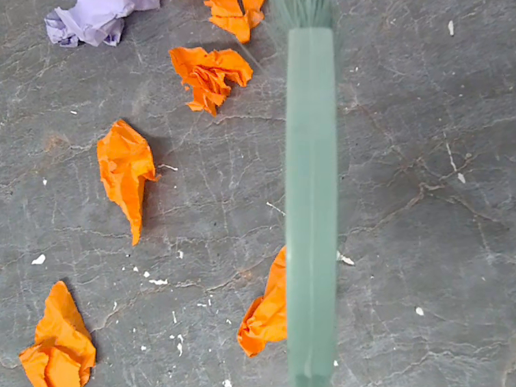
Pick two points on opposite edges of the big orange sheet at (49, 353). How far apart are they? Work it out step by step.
True size ≈ 4.9 cm
Edges: (23, 366), (90, 335)
Size in pixels = √((90 − 23)² + (366 − 335)²) = 74 px
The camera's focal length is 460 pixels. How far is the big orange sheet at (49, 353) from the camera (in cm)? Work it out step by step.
Depth = focal length × true size / size in pixels = 460 × 4.9 / 74 = 30.5 cm
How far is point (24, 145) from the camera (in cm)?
35.2
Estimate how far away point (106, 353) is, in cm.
31.1
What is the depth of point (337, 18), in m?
0.306
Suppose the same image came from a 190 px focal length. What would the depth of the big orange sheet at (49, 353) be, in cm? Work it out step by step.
Depth = focal length × true size / size in pixels = 190 × 4.9 / 74 = 12.6 cm
